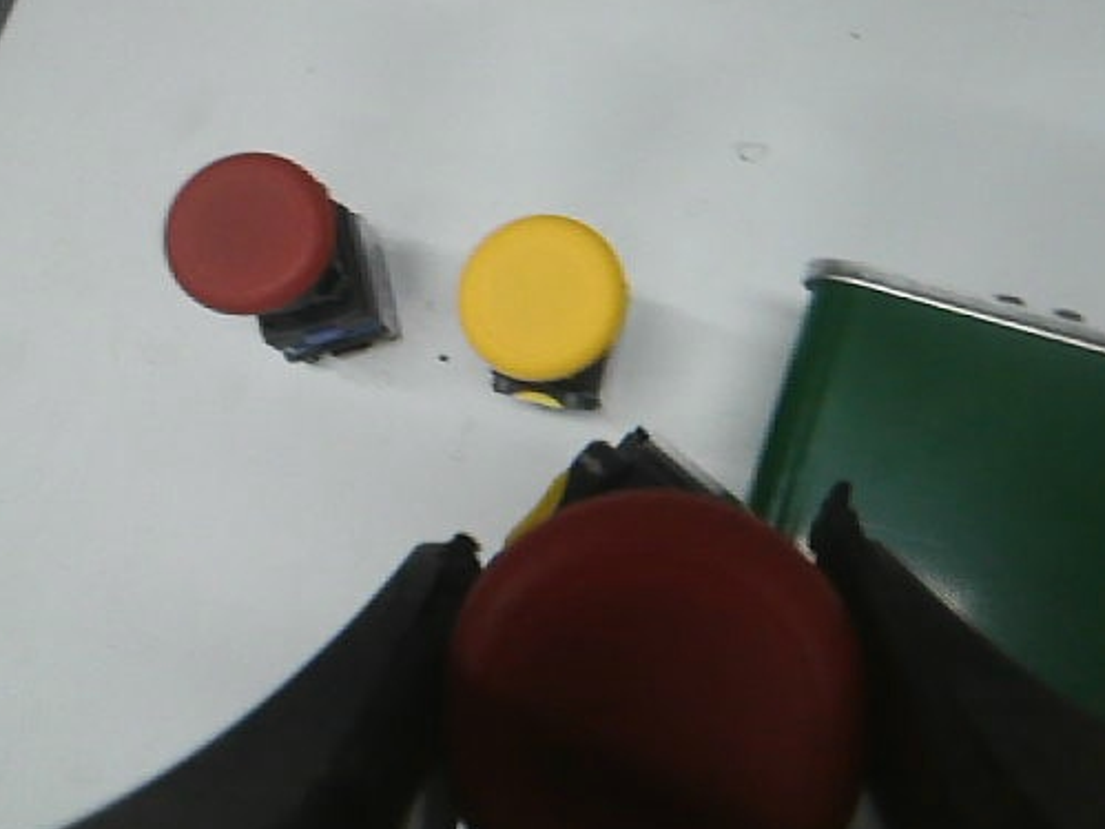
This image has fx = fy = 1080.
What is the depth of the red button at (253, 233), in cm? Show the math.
Real size ≈ 3.8 cm
Endpoints: (167, 233), (335, 233)
Size in pixels = 335 − 167 = 168 px
Depth = focal length × real size ÷ size in pixels = 1080 × 3.8 ÷ 168 = 24.4 cm
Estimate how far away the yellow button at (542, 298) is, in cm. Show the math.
Real size ≈ 3.8 cm
Endpoints: (459, 298), (627, 298)
Size in pixels = 627 − 459 = 168 px
Depth = focal length × real size ÷ size in pixels = 1080 × 3.8 ÷ 168 = 24.4 cm
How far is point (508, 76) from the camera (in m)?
0.329
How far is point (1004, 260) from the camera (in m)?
0.315
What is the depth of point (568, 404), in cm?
27.6
